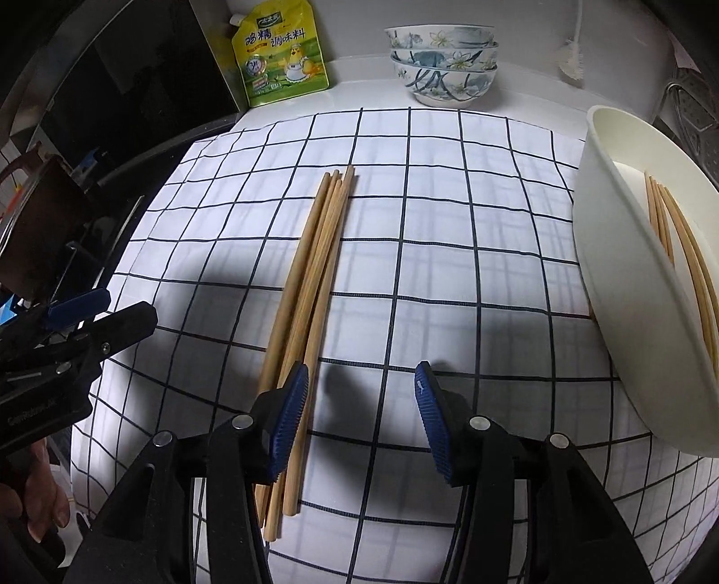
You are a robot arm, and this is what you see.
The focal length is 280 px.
Pixel (245, 519) sits 42 mm from the camera.
The depth at pixel (322, 271) is 163 mm.
The actual distance between pixel (346, 347) and pixel (190, 441) is close to 91 mm.
As the crow flies, pixel (303, 384) to pixel (183, 272) is 150 mm.
Of pixel (183, 272) and pixel (303, 384), the more remote from the camera is pixel (183, 272).
The camera sees pixel (346, 347) at a depth of 143 mm.
Pixel (190, 441) appears at a camera distance of 68 mm.
In this image, the depth of pixel (434, 221) is roughly 169 mm.
